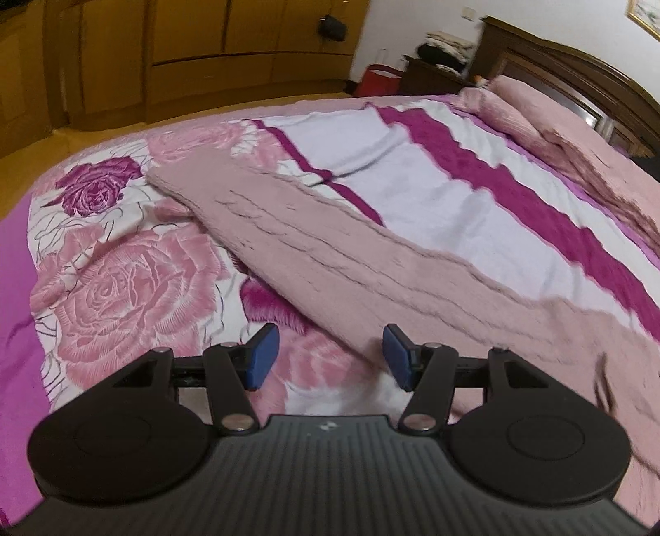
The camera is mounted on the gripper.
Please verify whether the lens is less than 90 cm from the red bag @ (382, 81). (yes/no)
No

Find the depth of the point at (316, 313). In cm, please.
19 cm

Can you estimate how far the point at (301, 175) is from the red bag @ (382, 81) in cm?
167 cm

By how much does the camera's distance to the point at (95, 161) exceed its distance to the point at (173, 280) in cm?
6 cm

